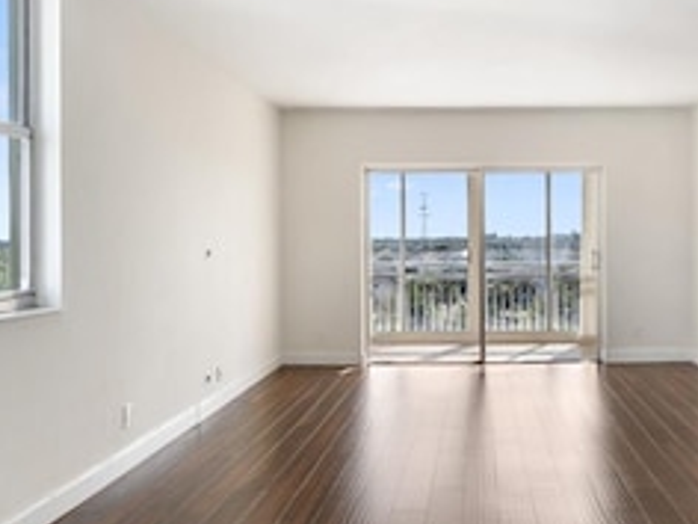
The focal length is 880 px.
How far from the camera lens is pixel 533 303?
9.37m

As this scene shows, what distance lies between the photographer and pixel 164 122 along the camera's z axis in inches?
216

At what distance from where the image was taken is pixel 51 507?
4103mm

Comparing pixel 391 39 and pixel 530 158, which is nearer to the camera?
pixel 391 39

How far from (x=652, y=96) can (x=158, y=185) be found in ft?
14.5

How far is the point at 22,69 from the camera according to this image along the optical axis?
4.18 metres

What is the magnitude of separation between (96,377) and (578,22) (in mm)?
3232

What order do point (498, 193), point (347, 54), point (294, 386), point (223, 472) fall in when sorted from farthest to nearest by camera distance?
point (498, 193) > point (294, 386) > point (347, 54) > point (223, 472)

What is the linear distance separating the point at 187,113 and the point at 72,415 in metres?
2.32

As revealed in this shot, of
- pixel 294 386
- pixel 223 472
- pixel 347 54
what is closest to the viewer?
pixel 223 472

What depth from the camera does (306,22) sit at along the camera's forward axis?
202 inches

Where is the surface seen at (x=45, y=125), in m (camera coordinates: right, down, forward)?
(-1.32, -0.61, 4.19)

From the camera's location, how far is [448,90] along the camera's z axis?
7280mm

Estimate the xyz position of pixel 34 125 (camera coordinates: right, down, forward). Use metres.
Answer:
(-1.37, -0.61, 4.19)

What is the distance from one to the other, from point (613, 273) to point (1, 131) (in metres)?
6.11

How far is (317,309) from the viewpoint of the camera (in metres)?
8.82

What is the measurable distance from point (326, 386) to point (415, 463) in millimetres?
2713

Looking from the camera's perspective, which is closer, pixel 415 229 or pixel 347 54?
pixel 347 54

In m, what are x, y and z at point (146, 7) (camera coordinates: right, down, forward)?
(-1.06, -1.38, 4.98)

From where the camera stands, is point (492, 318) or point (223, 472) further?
point (492, 318)

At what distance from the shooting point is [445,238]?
30.0ft

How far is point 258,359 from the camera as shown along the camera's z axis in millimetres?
7865

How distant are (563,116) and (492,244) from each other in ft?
5.11
